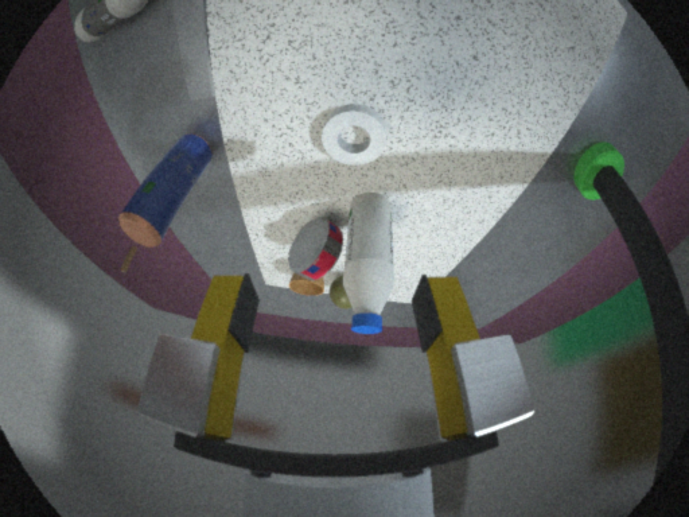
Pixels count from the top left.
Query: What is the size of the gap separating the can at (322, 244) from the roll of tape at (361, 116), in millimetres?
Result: 91 mm
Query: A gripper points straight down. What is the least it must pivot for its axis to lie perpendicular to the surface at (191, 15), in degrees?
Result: 0°
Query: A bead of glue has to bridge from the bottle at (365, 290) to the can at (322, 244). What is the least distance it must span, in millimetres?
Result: 13 mm
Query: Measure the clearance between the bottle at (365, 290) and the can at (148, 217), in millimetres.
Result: 189 mm
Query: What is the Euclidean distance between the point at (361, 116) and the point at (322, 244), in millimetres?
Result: 155 mm
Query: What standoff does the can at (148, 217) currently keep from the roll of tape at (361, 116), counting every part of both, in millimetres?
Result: 140 mm
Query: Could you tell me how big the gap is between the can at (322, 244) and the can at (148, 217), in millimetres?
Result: 162 mm
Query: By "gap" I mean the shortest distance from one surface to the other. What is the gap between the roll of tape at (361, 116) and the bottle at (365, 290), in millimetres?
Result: 56 mm
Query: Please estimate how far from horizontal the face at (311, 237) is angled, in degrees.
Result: 90°
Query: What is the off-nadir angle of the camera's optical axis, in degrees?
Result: 58°
